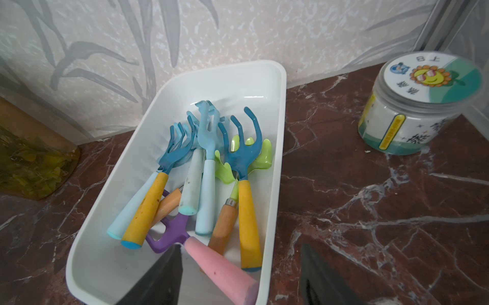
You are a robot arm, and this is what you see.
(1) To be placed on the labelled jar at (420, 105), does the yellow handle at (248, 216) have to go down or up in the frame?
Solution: up
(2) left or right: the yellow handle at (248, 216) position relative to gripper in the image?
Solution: right
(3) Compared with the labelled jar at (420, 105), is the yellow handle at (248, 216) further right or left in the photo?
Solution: left
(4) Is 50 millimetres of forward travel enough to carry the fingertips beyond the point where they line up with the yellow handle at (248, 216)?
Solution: no
